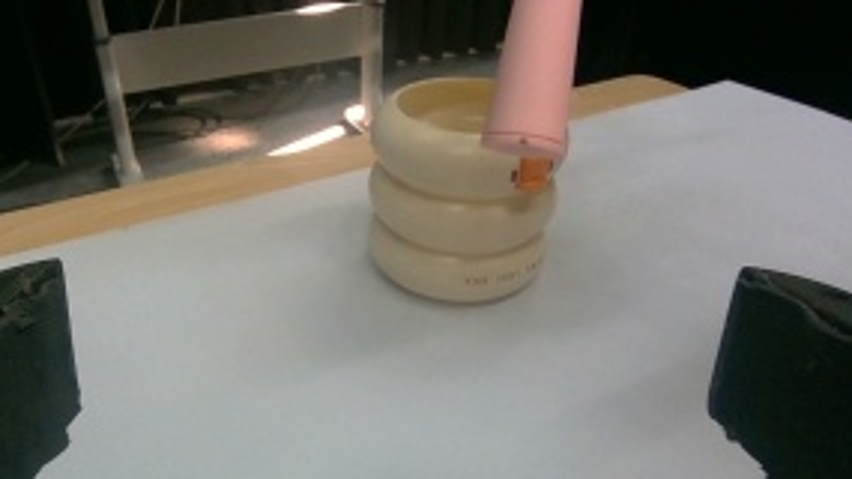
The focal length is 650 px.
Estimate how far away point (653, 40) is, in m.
1.295
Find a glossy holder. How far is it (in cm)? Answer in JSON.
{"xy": [461, 196], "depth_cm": 31.5}
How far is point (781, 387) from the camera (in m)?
0.080
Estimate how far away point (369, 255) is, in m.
0.396
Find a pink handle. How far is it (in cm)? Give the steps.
Pixel: (527, 121)
Opposite edges: (508, 21), (576, 36)
Apparent size = sqrt((576 - 508)^2 + (36 - 21)^2) = 70 px
Real size: about 2.5 cm
Depth = focal length * real size / apparent size = 650 * 2.5 / 70 = 23.2 cm
